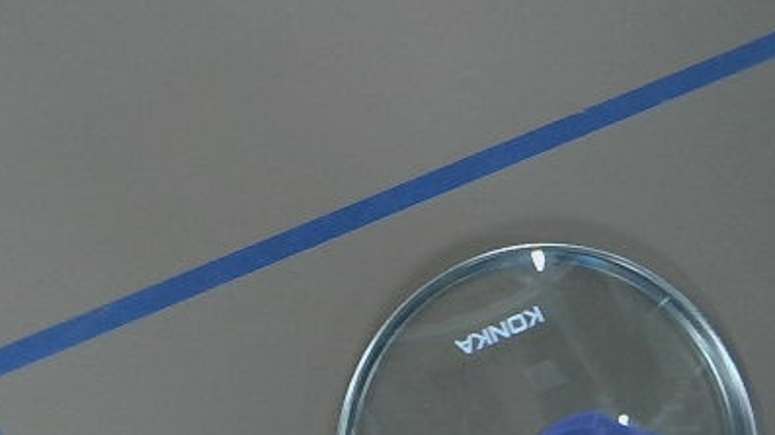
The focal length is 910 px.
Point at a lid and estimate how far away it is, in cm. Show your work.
Pixel: (551, 350)
Edge pixels: (344, 406), (748, 406)
Span in pixels = 748 - 344 = 404 px
True span ≈ 17.0 cm
Depth = focal length · true span / span in pixels = 910 · 17.0 / 404 = 38.3 cm
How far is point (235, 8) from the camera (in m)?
0.37
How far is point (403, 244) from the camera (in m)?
0.37
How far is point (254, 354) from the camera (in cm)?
36.0
